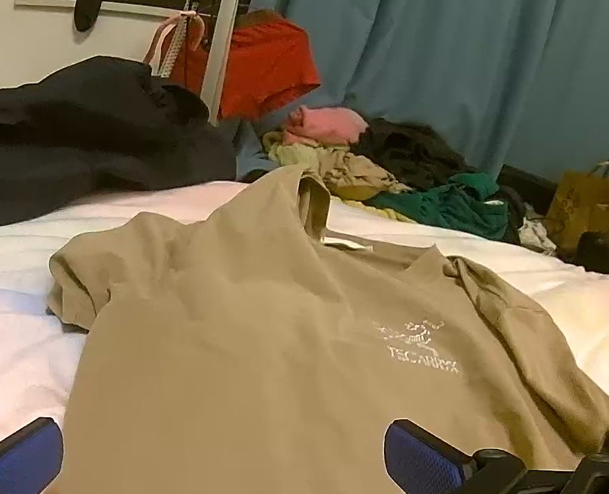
Query: What depth does the camera see the surface at (44, 342) at? No need to be exact.
Result: Roughly 11 inches
Query: Depth reading at the surface at (351, 223)? No need to be exact.
Result: Roughly 26 inches
Query: Let me know the depth of the surface at (159, 285). No need to be exact.
Result: Roughly 14 inches
Query: Which is nearer to us in this shot, the surface at (182, 68) or the surface at (158, 282)?
Result: The surface at (158, 282)
Query: For this image, determine the depth of the surface at (204, 83). No need to be exact.
Result: Roughly 47 inches
Query: Need depth of the surface at (591, 201) from the camera. No need to be exact.
Result: Roughly 64 inches
Query: Measure the surface at (351, 223) to the surface at (204, 83), straight line. No need to be exact.
Result: Roughly 29 inches
Query: Report the point-to-point distance between the surface at (44, 342) and the surface at (182, 68). No need to be exact.
Result: Roughly 44 inches
